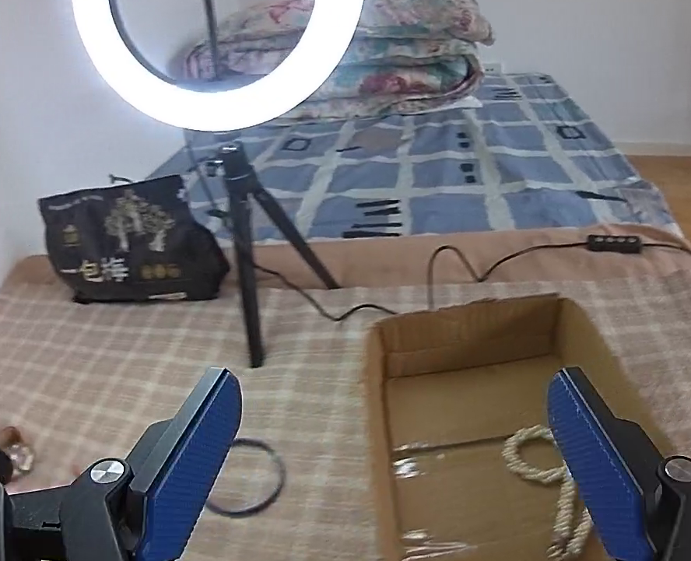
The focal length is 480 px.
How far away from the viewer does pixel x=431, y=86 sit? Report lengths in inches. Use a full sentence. Pixel x=431, y=86 lies at roughly 41.0 inches from the camera.
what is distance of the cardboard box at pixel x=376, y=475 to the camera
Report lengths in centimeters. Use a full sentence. The range from the camera to the cardboard box at pixel x=376, y=475 is 26.9 centimeters.
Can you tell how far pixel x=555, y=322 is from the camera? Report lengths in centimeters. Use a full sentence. Pixel x=555, y=322 has a depth from the camera of 37.1 centimeters.
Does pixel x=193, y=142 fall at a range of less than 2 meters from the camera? yes
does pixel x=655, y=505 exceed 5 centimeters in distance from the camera yes
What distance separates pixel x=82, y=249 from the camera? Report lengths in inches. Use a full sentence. Along the camera's viewing axis, pixel x=82, y=249 is 21.0 inches out.
